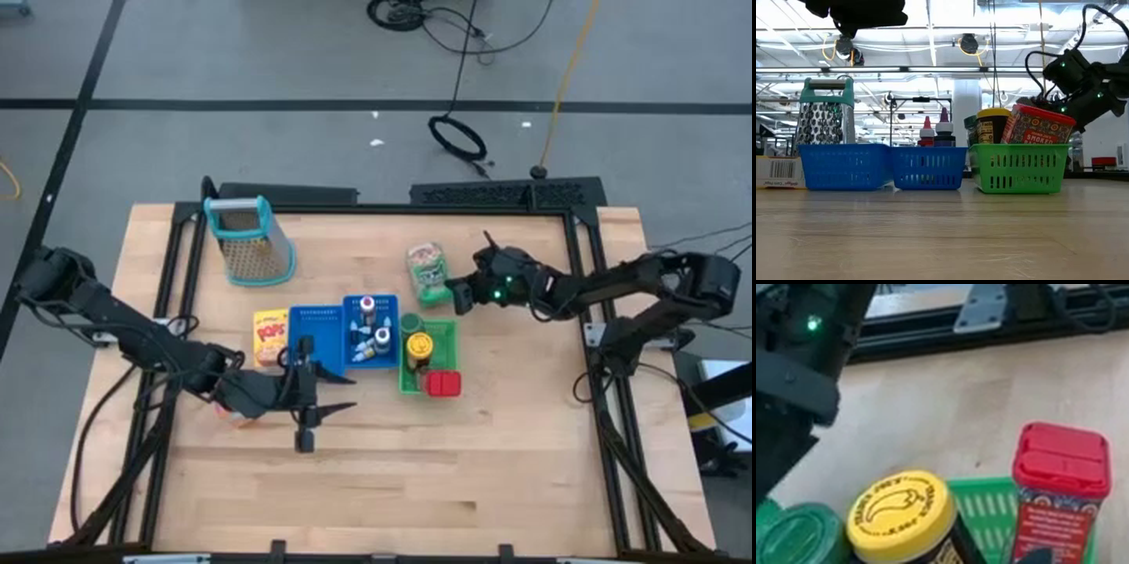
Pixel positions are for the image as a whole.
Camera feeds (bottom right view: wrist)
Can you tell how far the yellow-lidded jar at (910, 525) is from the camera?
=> Estimated at 10.2 in.
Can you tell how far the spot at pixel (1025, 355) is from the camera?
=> Estimated at 22.9 in.
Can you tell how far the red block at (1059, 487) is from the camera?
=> Estimated at 10.2 in.
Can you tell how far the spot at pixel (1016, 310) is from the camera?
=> Estimated at 23.8 in.
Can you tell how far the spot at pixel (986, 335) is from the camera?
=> Estimated at 24.0 in.
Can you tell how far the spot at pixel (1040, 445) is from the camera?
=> Estimated at 11.4 in.
